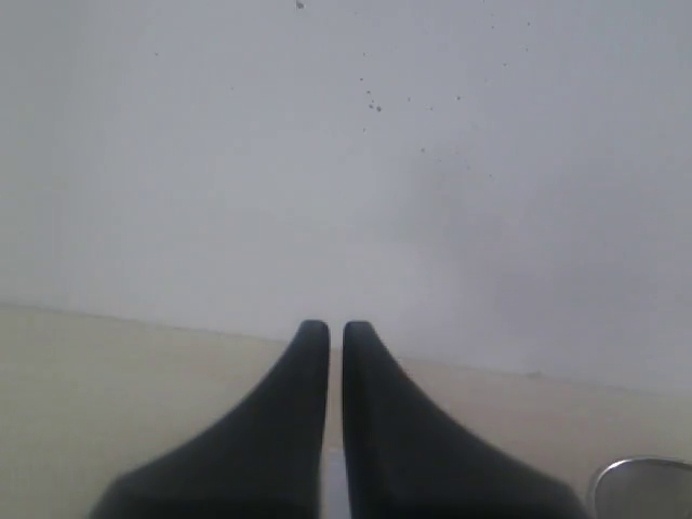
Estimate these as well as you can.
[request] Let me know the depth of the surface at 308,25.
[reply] approximately 551 mm
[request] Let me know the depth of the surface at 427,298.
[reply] approximately 658 mm
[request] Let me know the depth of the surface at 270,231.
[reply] approximately 613 mm
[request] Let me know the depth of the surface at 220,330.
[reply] approximately 653 mm
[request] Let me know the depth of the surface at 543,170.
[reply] approximately 616 mm
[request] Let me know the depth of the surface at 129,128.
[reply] approximately 570 mm
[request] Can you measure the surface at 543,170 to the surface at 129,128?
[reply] approximately 462 mm
